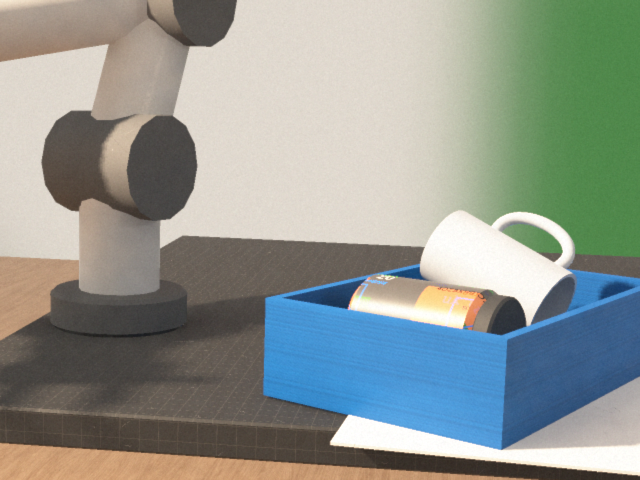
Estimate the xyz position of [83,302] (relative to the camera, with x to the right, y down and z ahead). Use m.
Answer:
(-0.216, 0.057, 1.056)

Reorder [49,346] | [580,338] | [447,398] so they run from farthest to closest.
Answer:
[49,346]
[580,338]
[447,398]

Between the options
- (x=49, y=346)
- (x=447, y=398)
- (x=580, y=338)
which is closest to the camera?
(x=447, y=398)

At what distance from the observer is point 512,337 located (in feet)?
2.493

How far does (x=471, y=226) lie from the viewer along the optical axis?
941mm

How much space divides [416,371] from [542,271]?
0.541ft

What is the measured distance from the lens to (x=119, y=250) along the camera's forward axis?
1.073m

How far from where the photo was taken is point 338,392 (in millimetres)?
837

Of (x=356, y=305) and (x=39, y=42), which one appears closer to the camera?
(x=356, y=305)

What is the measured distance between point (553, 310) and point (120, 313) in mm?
388

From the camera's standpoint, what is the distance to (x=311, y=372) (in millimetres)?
850

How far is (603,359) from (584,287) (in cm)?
14.3

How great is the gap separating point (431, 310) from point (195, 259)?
2.317ft

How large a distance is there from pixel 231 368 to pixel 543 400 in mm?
276

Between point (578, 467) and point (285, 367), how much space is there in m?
0.233

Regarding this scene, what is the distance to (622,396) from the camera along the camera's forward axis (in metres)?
0.906

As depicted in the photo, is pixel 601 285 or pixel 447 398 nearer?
pixel 447 398

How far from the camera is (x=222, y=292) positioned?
4.247 ft

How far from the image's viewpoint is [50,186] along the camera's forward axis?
3.577ft

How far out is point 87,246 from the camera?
1.082 metres

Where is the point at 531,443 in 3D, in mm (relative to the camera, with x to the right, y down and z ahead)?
(143, 137, 781)

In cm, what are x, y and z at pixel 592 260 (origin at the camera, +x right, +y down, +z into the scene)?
(38.0, 2.9, 161.6)

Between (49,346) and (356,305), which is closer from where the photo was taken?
(356,305)
